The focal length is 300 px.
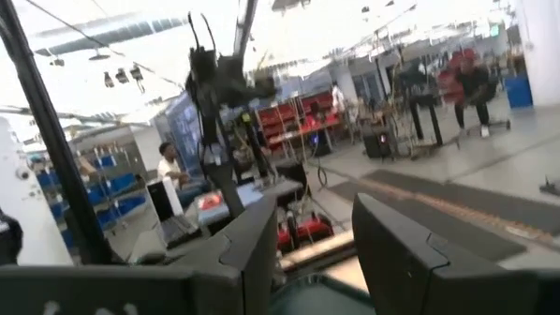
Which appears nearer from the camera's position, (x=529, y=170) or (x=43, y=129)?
(x=43, y=129)

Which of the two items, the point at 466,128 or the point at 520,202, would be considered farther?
the point at 466,128

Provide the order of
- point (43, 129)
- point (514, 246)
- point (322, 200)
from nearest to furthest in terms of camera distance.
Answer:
point (43, 129) < point (514, 246) < point (322, 200)

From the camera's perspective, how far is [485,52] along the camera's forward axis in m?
4.97

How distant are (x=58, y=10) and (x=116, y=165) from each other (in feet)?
7.44

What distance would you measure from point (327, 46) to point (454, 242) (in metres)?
3.80

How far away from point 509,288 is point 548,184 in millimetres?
3654

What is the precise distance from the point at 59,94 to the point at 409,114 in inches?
213.28

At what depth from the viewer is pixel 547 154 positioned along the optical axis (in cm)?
335.1

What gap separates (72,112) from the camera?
4395mm

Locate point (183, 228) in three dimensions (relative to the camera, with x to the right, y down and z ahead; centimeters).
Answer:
(-44.7, 32.7, 141.0)

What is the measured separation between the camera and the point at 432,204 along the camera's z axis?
306.1 cm

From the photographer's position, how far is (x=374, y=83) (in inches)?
206.34

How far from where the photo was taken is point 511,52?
4909 mm

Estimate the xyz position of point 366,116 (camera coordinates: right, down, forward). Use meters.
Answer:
(1.540, -0.722, 5.330)

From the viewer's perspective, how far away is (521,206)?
8.257ft

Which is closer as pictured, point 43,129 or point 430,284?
point 430,284

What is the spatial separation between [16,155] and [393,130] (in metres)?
5.44

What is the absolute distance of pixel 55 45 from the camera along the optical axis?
10.508 ft

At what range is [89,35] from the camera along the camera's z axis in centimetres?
328.7

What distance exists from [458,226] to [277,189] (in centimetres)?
194.8

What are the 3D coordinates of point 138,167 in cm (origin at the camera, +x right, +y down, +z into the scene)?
(-220.8, 15.4, 475.1)

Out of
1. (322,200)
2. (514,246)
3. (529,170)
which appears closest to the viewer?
(514,246)
